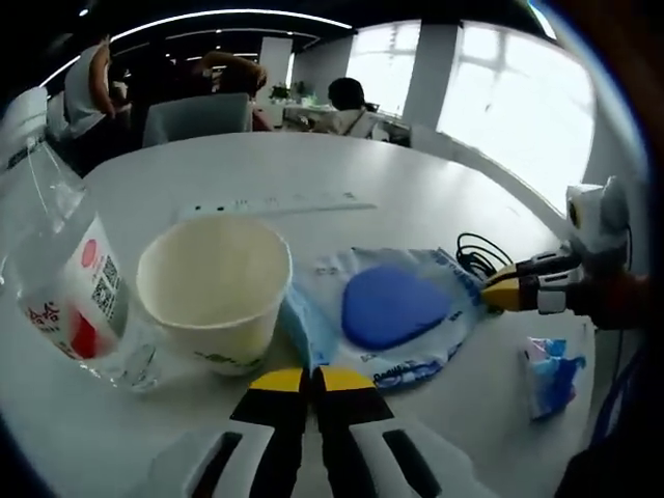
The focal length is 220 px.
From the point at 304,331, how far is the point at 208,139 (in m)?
0.699

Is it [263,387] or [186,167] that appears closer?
[263,387]

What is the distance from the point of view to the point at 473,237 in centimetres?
29.3

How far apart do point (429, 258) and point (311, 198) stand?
0.581ft

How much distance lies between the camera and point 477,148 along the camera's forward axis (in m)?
1.712

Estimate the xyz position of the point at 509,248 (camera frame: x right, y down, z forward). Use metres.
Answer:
(0.338, -0.025, 0.290)

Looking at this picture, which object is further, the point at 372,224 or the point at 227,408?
the point at 372,224

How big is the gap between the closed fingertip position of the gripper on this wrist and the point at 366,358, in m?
0.038

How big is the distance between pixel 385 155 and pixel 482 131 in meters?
2.164

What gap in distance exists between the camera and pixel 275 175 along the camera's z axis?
13.76 inches

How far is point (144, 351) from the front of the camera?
0.123 metres

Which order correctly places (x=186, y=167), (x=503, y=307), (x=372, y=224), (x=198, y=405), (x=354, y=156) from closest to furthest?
(x=198, y=405), (x=503, y=307), (x=372, y=224), (x=186, y=167), (x=354, y=156)

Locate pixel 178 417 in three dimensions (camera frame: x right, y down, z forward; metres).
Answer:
(-0.098, 0.106, 0.096)

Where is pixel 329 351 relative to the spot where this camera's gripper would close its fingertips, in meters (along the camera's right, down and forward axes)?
(0.006, 0.007, 0.009)

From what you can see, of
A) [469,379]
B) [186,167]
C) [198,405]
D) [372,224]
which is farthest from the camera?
[186,167]

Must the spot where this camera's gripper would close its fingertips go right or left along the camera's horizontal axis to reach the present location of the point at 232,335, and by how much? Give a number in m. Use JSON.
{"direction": "left", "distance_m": 0.033}

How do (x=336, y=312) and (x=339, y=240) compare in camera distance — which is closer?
(x=336, y=312)

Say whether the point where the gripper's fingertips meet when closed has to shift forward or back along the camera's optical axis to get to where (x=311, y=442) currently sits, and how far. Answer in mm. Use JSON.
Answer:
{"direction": "back", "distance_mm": 25}

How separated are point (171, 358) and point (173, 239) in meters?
0.092

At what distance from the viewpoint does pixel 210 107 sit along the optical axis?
2.105ft

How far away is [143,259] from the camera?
0.091 metres

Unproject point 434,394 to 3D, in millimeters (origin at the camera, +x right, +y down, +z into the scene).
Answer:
(84, 100, 128)

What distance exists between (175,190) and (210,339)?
1.135 feet

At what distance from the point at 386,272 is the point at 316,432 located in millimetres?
145

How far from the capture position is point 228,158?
0.411 meters

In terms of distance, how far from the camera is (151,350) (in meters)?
0.125

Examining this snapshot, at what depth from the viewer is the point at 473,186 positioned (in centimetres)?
49.9
